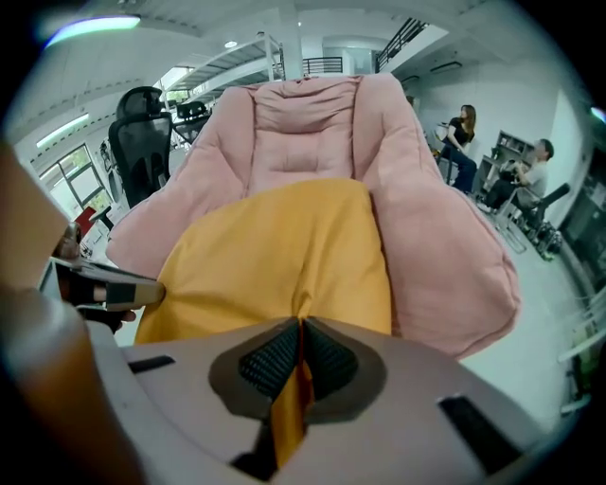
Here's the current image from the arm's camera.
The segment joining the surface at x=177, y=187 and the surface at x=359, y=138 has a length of 493 mm.
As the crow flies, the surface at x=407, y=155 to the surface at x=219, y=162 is 479 mm.
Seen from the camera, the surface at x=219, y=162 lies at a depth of 356 mm.
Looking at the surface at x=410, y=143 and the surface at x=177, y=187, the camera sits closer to the surface at x=410, y=143.
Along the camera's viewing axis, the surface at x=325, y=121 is 366 mm out.
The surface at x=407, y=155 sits 204 mm from the camera.
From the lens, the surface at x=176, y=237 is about 243 mm away.
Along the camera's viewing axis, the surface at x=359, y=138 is 333 mm out.
